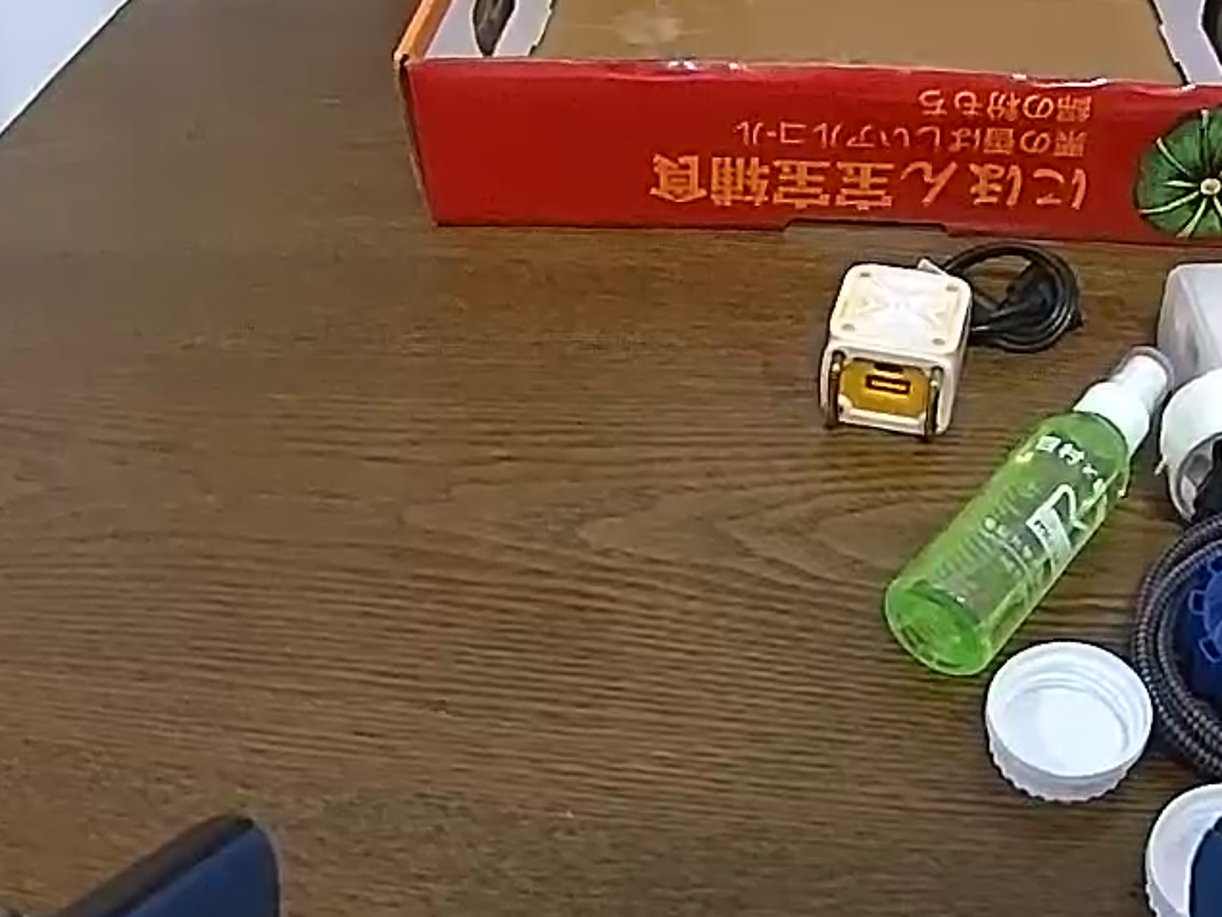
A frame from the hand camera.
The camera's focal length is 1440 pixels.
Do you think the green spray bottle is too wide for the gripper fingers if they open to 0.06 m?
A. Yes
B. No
B

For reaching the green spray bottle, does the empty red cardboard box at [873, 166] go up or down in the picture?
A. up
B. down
B

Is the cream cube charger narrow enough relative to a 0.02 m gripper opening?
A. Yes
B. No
B

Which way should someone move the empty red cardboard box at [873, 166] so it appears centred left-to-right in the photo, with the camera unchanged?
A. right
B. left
B

